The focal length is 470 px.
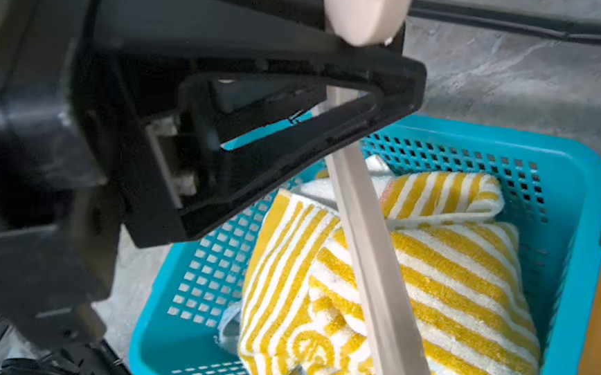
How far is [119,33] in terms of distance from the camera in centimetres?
9.6

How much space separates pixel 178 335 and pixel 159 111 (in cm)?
39.6

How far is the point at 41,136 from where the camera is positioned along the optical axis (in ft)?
0.276

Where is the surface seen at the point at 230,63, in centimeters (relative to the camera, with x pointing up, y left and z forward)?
(2.6, 1.4, 10.6)

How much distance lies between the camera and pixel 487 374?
0.267 meters

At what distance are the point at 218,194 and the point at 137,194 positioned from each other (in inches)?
0.78

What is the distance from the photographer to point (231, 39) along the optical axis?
0.100 metres

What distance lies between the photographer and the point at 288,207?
416 millimetres

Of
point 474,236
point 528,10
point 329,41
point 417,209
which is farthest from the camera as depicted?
point 528,10

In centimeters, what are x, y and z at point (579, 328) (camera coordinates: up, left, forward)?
(-7.4, -15.7, 24.6)

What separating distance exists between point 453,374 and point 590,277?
96 mm

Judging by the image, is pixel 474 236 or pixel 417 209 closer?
pixel 474 236

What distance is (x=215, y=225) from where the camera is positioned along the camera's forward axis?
13.7 centimetres

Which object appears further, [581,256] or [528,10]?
[528,10]

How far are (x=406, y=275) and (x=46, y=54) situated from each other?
240 mm

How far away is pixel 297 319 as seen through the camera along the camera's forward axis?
355 mm

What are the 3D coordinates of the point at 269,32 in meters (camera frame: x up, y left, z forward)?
(0.033, 0.006, 0.105)

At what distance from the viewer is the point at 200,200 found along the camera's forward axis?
129 mm

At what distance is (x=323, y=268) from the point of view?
11.75 inches

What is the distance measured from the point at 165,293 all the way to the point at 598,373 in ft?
1.192

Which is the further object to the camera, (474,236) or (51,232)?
(474,236)

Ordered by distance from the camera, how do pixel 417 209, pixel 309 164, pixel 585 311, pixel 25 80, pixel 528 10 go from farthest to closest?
pixel 528 10 → pixel 417 209 → pixel 585 311 → pixel 309 164 → pixel 25 80

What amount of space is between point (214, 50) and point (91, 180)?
0.108 ft
